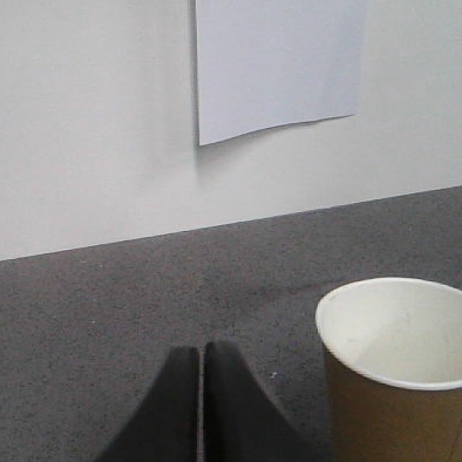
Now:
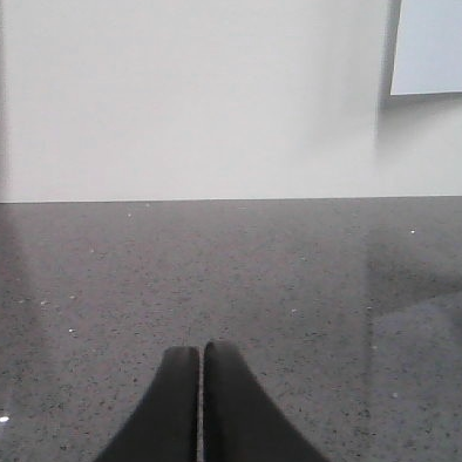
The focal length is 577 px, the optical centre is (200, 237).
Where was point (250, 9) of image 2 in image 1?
[53, 67]
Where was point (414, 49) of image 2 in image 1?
[219, 101]
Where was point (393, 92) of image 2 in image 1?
[201, 142]
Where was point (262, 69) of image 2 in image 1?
[76, 124]
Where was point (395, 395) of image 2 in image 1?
out of view
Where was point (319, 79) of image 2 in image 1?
[136, 127]
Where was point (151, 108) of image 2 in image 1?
out of view
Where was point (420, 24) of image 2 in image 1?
[221, 77]
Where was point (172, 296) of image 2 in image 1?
[10, 422]
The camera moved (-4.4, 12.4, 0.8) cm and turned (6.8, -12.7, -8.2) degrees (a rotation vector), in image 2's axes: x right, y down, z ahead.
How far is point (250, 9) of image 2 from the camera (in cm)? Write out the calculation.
In image 1: (53, 67)
Lens distortion: small
Without the rotation = (53, 67) rotated by (-6.8, 12.7, 8.2) degrees = (205, 134)
Parallax in y = 134 - 9 = 125 px
Pixels from centre = 134 - 237 = -103 px
Depth = (focal length * move down - pixels from centre * move ahead) / parallax = (577 * 12.4 - (-103) * 0.8) / 125 = (7154.8 - (-82.4)) / 125 = 7237.2 / 125 = 57.9 cm
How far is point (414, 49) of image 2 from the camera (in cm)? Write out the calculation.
In image 1: (219, 101)
Lens distortion: small
Without the rotation = (219, 101) rotated by (-6.8, 12.7, 8.2) degrees = (363, 182)
Parallax in y = 182 - 49 = 133 px
Pixels from centre = 182 - 237 = -55 px
Depth = (focal length * move down - pixels from centre * move ahead) / parallax = (577 * 12.4 - (-55) * 0.8) / 133 = (7154.8 - (-44)) / 133 = 7198.8 / 133 = 54.1 cm
